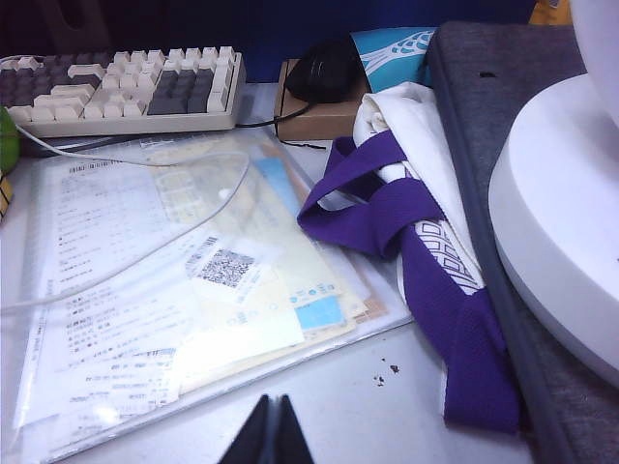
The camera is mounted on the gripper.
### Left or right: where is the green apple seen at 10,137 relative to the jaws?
Left

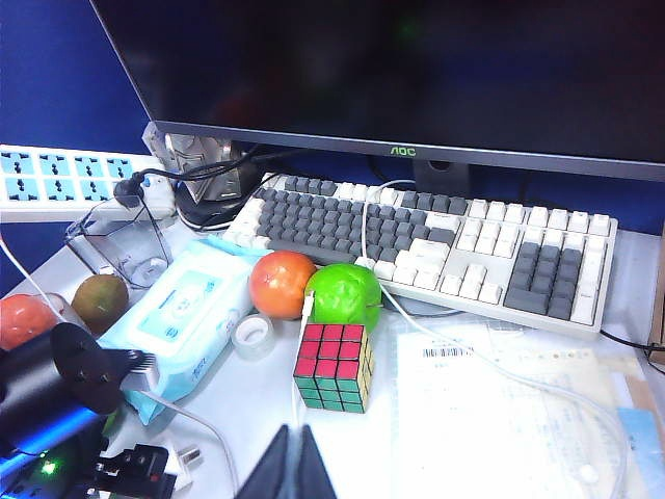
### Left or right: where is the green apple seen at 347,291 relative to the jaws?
Right

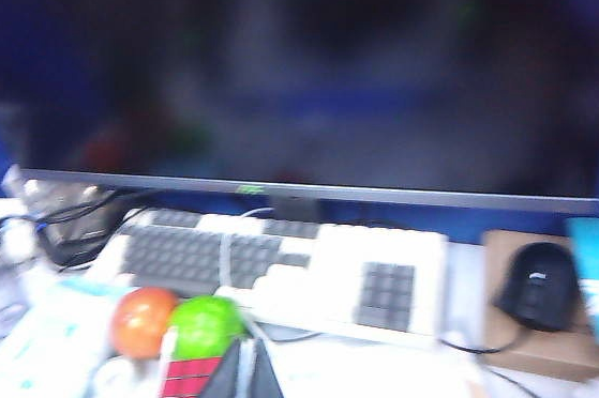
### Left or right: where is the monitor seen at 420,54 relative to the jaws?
Right

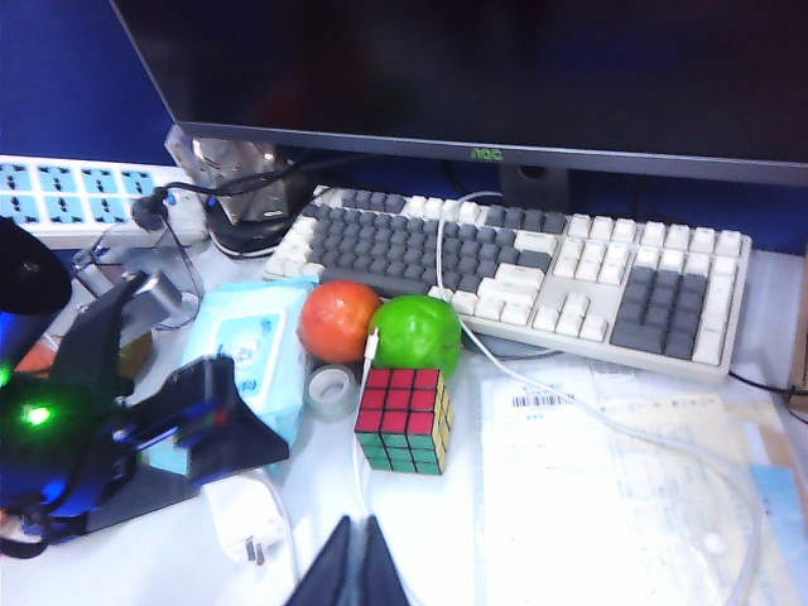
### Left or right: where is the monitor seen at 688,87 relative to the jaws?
Right

